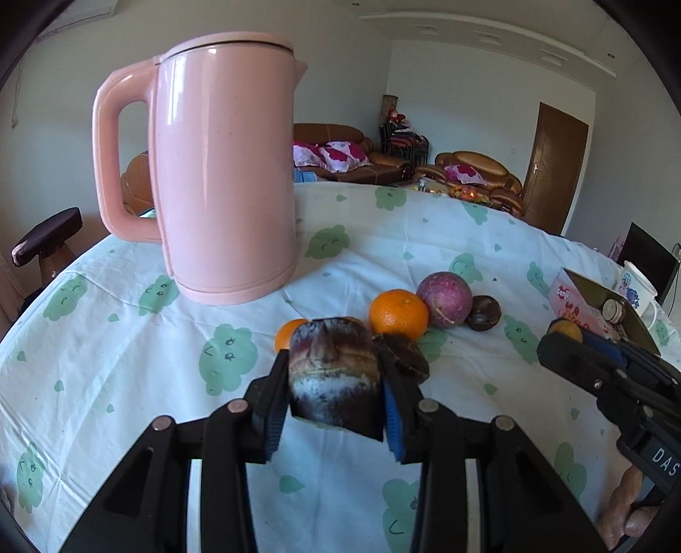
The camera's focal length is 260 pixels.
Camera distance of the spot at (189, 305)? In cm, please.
approximately 21.5 cm
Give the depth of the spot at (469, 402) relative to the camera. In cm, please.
approximately 15.6 cm
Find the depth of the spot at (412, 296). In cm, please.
approximately 19.5 cm
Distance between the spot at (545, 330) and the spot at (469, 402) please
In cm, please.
approximately 16.3 cm
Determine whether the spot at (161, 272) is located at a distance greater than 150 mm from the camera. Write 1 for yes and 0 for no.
1
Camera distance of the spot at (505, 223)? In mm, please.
approximately 324 mm
